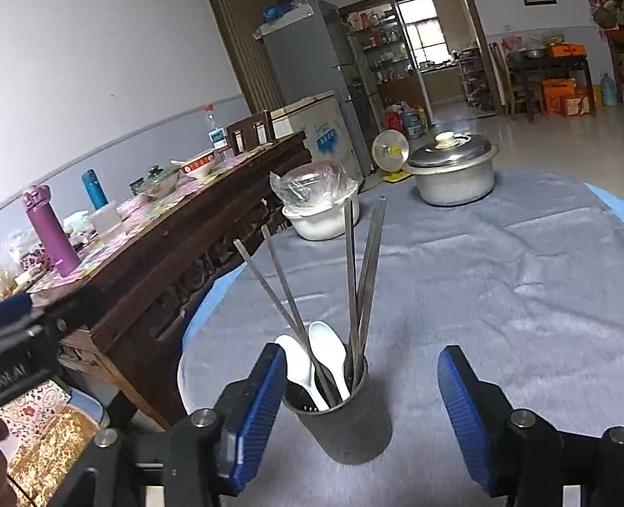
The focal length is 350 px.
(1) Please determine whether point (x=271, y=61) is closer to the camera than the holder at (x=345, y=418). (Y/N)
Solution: N
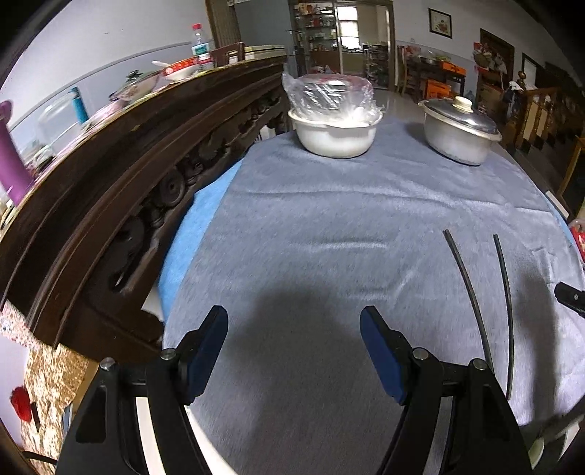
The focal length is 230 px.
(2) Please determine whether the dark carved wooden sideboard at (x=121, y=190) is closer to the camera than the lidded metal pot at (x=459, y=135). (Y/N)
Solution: Y
